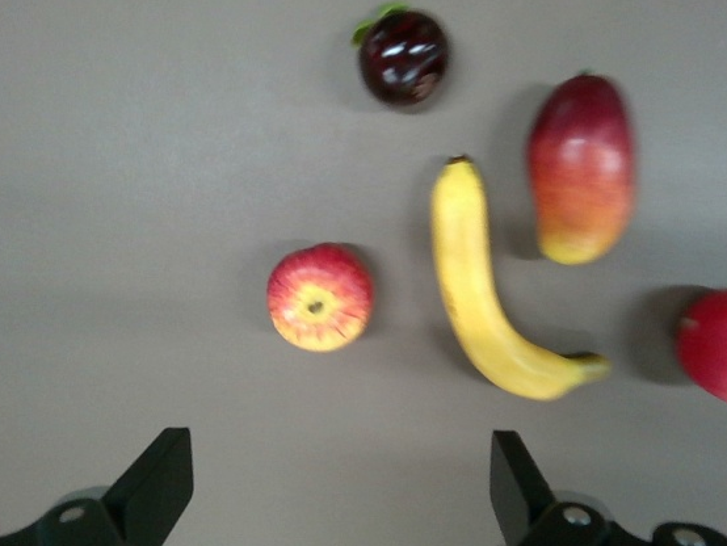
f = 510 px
**which one closer to camera, point (x=89, y=541) or point (x=566, y=305)?**
Point (x=89, y=541)

**Depth to point (x=82, y=274), please.**
Approximately 40.4 cm

**Point (x=433, y=3) is how far from the camera?**
Approximately 35.1 cm

**Range to point (x=722, y=218)?**
Approximately 35.7 cm

